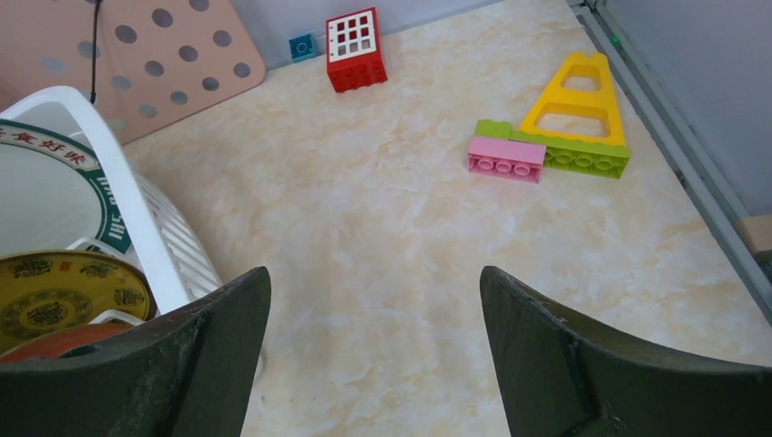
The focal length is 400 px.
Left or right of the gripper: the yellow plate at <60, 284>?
left
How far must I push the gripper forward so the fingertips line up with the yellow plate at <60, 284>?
7.5 cm
